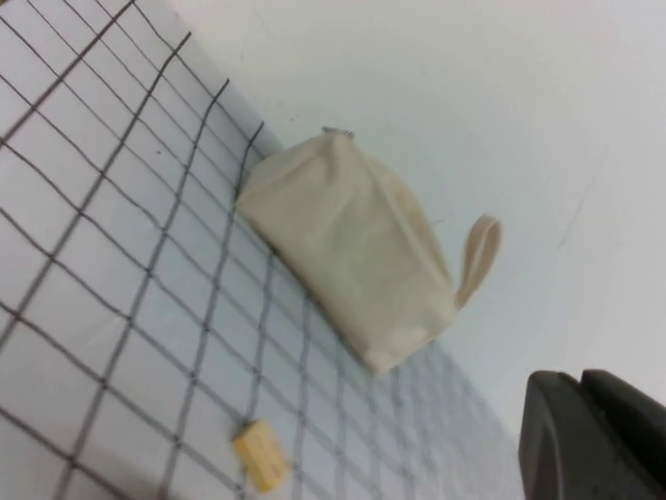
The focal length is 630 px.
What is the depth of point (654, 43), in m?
0.572
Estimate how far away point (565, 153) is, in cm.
62.7
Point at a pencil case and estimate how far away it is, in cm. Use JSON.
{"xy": [350, 250], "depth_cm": 48.6}
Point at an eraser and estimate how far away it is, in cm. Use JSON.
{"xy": [260, 455], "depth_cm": 34.9}
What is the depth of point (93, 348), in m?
0.292
